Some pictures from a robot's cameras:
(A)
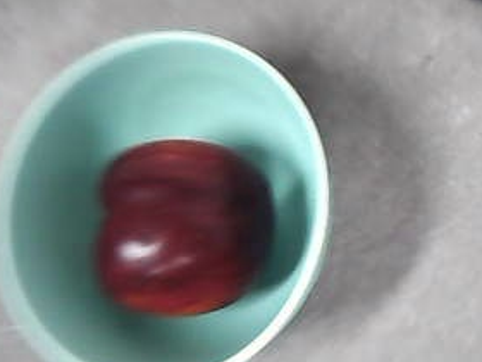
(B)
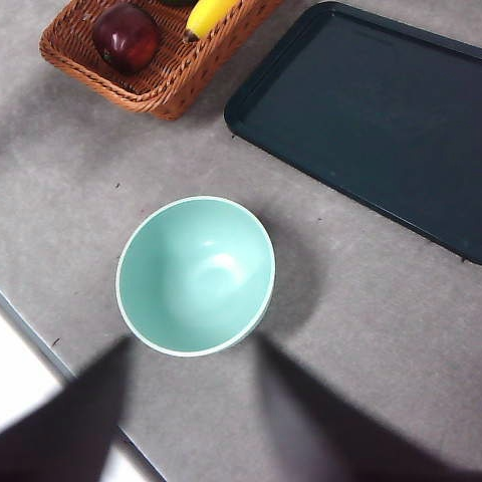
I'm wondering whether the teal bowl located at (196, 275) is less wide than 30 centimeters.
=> Yes.
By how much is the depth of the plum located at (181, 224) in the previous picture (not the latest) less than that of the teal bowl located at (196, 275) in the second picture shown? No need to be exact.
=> 12 centimeters.
